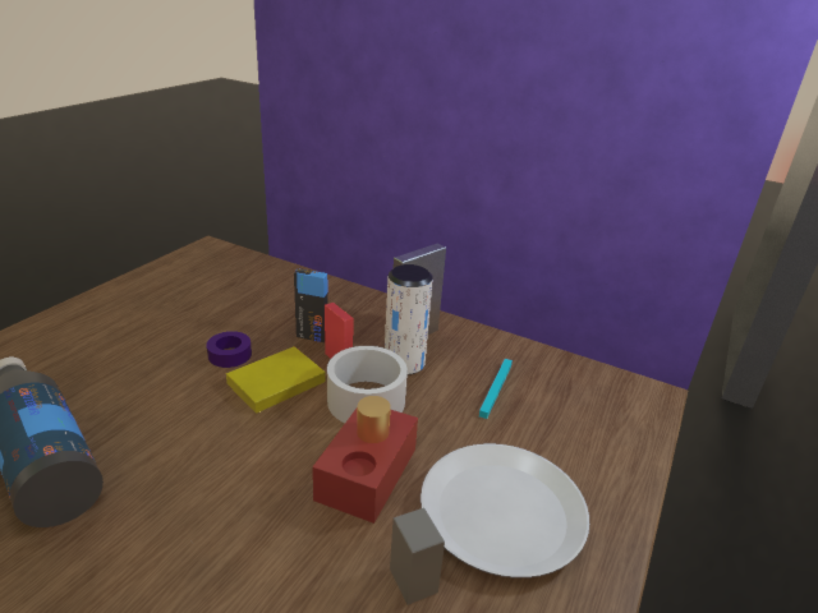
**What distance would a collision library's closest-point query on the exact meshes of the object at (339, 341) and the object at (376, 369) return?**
Around 1.9 cm

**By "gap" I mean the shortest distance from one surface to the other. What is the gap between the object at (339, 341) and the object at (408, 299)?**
Around 4.1 cm

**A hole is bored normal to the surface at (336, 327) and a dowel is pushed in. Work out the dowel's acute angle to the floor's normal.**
Around 90°

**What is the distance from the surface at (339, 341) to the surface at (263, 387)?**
Around 10.8 cm

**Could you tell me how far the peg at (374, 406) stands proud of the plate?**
Around 3.3 cm

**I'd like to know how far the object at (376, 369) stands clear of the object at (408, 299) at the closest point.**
Around 1.7 cm

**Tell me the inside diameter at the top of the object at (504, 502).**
Around 15.4 cm

